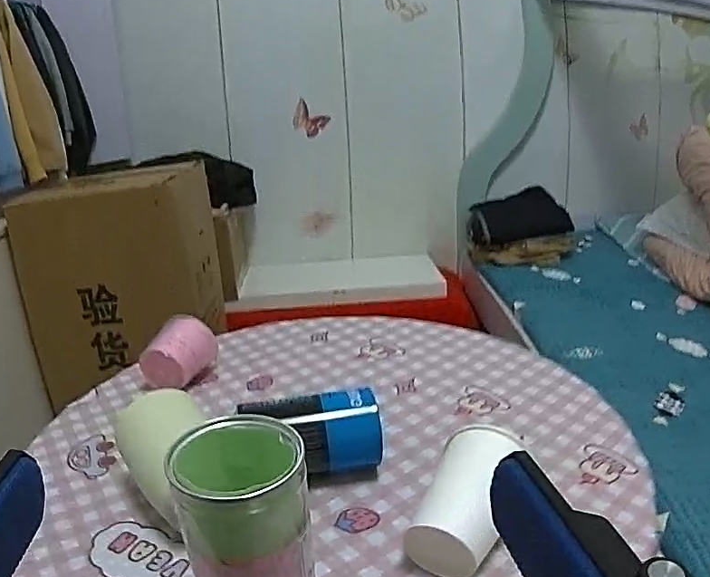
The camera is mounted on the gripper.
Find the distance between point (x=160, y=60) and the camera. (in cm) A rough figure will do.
167
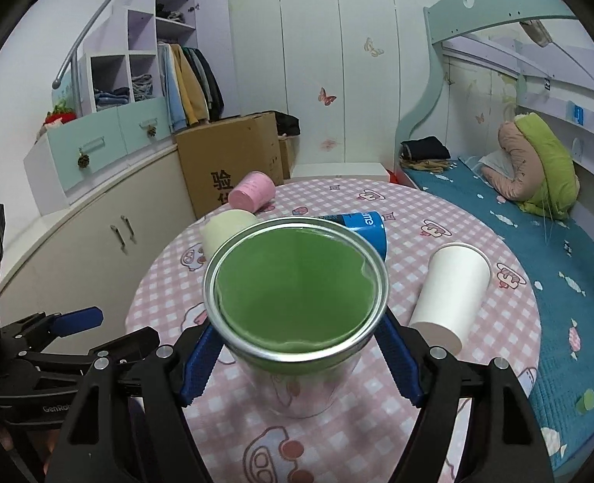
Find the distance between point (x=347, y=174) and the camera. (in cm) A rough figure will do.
144
